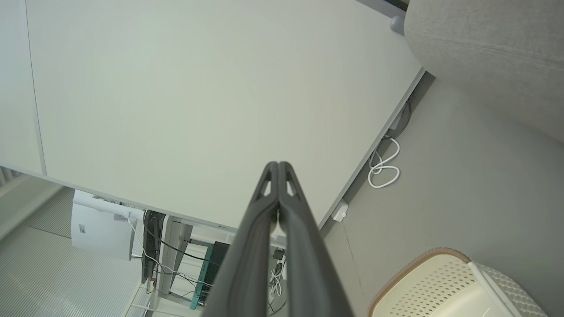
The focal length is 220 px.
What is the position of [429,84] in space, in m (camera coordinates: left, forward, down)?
(-0.509, 0.717, -0.250)

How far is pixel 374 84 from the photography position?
2.251ft

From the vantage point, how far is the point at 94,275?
230.7cm

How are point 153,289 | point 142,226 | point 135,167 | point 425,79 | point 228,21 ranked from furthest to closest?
point 153,289
point 142,226
point 135,167
point 425,79
point 228,21

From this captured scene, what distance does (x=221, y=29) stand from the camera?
1.961ft

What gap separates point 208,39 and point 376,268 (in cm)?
87.8

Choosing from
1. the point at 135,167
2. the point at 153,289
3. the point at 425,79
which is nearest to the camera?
the point at 425,79

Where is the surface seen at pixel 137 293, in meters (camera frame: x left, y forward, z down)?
(1.591, 2.345, 1.524)

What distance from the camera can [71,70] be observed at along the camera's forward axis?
63.6cm

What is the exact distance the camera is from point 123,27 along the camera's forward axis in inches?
23.05

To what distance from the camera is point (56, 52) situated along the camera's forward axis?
0.608m

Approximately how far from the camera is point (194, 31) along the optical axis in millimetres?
599

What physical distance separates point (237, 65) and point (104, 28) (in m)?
0.384

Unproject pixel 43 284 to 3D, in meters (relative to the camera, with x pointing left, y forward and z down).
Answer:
(2.513, 2.119, 1.346)

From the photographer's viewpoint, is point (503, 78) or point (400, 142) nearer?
point (503, 78)

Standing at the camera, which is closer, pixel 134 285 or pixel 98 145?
pixel 98 145

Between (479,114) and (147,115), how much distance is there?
3.192 feet

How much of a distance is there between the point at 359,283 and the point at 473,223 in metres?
0.435

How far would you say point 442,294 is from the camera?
1.444ft

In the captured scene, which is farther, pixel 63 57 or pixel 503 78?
pixel 63 57

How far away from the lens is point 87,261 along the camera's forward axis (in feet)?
7.778

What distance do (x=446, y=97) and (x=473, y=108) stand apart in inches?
4.15

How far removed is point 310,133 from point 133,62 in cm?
60.1
